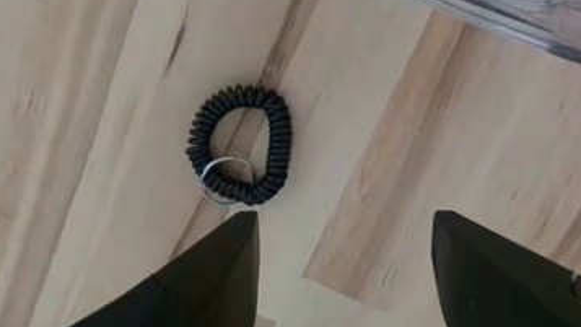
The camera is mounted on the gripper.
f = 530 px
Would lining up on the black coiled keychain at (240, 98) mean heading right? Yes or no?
no
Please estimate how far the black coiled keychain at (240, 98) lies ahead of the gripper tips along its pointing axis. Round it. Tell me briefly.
It's 12 cm.
